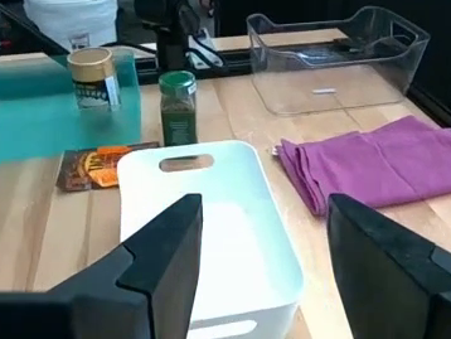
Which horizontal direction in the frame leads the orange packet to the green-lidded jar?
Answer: right
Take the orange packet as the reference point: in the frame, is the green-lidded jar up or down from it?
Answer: up
